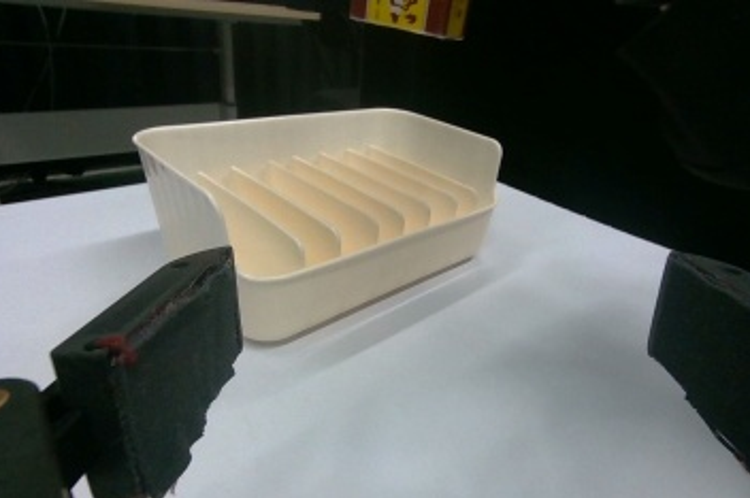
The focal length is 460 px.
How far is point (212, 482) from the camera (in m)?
0.190
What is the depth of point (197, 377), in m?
0.074
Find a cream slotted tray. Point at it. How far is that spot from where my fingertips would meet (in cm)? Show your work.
Where the fingertips would meet: pixel (442, 286), depth ≈ 11.4 cm
Cream slotted tray: pixel (344, 196), depth ≈ 32.3 cm
Ahead = object depth - fingertip depth = 32.3 - 11.4 = 20.9 cm
Right of the fingertips ≈ -5.1 cm
Down from the fingertips ≈ -4.9 cm
Distance = √(ahead² + right² + down²) = √(20.9² + (-5.1)² + (-4.9)²) = 22.1 cm
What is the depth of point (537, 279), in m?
0.368
